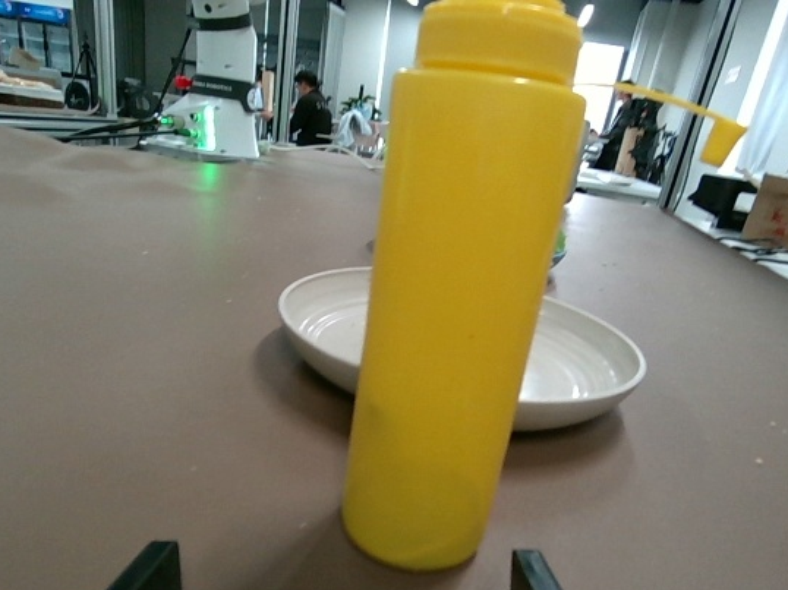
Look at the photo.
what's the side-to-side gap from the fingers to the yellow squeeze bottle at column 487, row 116 3.0 cm to the right
